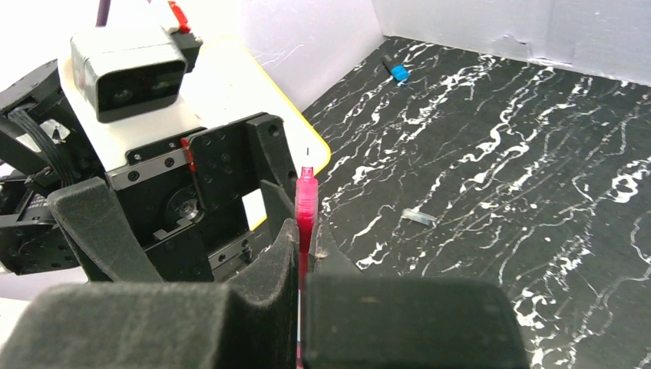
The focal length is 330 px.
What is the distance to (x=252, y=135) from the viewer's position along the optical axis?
207 mm

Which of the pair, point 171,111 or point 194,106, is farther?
point 194,106

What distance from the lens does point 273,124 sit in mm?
210

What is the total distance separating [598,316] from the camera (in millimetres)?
330

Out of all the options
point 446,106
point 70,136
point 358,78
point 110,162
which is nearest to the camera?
point 110,162

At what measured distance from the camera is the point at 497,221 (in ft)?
1.41

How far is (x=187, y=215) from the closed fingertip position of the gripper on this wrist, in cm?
9.1

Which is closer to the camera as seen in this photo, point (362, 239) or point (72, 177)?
point (72, 177)

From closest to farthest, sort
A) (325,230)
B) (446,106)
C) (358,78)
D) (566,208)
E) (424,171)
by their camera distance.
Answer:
(325,230) < (566,208) < (424,171) < (446,106) < (358,78)

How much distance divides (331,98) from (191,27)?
0.31m

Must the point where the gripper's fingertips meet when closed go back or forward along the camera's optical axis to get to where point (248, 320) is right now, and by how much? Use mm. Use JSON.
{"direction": "back", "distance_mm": 104}

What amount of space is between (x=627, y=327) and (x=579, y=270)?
0.208 ft

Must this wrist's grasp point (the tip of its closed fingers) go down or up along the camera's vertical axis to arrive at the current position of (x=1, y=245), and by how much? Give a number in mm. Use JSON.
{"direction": "down", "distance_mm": 23}

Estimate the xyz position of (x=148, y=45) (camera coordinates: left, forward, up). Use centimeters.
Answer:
(8.1, 15.0, 6.5)

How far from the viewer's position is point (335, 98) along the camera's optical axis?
2.433ft

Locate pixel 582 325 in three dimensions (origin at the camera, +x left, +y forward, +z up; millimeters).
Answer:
(-258, 331, -138)

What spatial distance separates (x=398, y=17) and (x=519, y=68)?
1.001ft

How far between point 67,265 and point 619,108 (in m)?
0.67

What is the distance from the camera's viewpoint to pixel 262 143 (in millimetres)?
204

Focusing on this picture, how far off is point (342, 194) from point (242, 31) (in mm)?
372

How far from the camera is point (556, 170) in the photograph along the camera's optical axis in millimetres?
442

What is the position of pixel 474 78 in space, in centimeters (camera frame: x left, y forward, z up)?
(-27.3, 61.0, 20.1)

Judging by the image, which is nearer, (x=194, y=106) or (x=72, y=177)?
(x=72, y=177)

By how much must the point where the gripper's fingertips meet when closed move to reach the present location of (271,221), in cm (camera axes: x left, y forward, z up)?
(3.0, 8.4, -0.6)

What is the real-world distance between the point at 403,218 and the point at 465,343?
46.8 cm

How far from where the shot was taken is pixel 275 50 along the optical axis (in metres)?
0.69

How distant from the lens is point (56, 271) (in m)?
0.62
